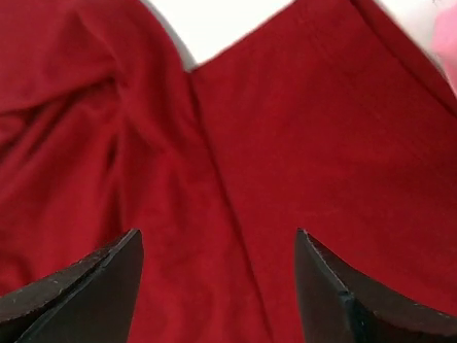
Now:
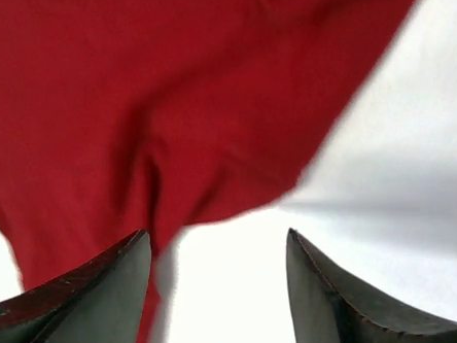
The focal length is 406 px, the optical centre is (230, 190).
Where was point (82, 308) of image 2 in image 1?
on the gripper
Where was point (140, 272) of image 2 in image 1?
on the gripper
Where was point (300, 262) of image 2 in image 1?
on the gripper
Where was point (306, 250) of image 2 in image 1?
on the gripper
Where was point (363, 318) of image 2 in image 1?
on the gripper
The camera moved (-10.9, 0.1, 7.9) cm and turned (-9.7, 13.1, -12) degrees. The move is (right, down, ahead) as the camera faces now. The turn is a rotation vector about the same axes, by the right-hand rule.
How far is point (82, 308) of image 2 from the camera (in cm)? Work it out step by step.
Same point in image 1: it moves with the camera, so can't triangulate
Depth: about 8.5 cm
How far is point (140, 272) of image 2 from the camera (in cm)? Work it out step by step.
Same point in image 1: it moves with the camera, so can't triangulate
Depth: about 13.5 cm
